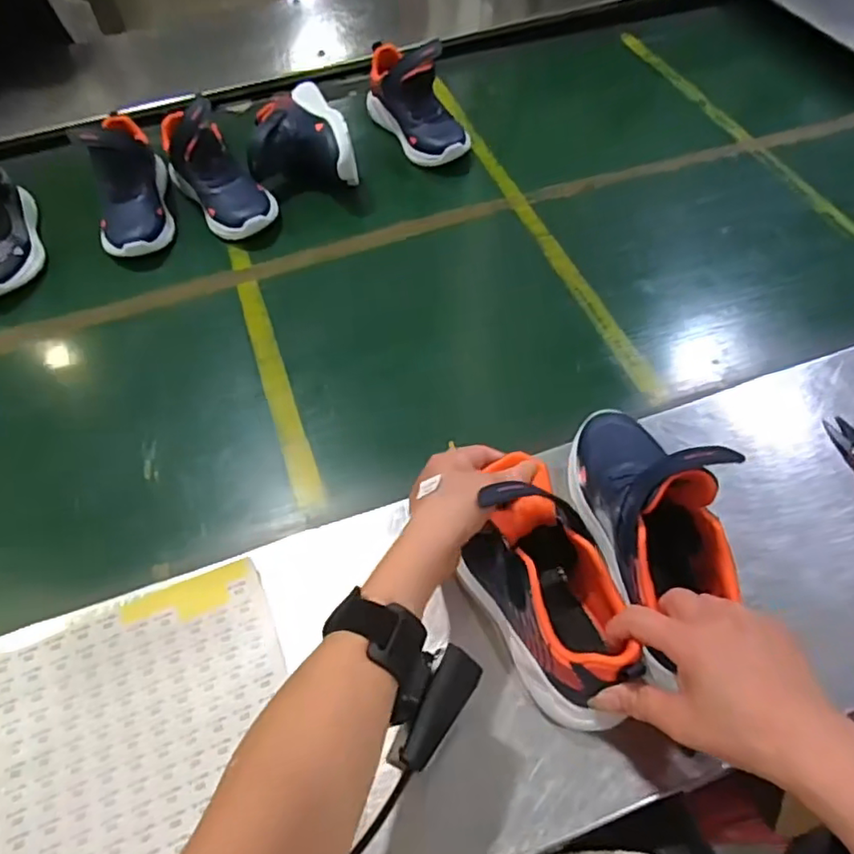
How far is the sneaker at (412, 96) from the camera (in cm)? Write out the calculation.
Edges: (391, 44), (429, 168)
Real size across the line of sight ≈ 17.2 cm
Size in the image = sqrt((429 - 391)^2 + (168 - 44)^2) = 130 px
Focal length ≈ 610 px
Depth = focal length * real size / size in the image = 610 * 17.2 / 130 = 80.7 cm
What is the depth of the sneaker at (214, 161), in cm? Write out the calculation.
Edges: (171, 113), (255, 235)
Real size across the line of sight ≈ 18.5 cm
Size in the image = sqrt((255 - 171)^2 + (235 - 113)^2) = 148 px
Depth = focal length * real size / size in the image = 610 * 18.5 / 148 = 76.2 cm
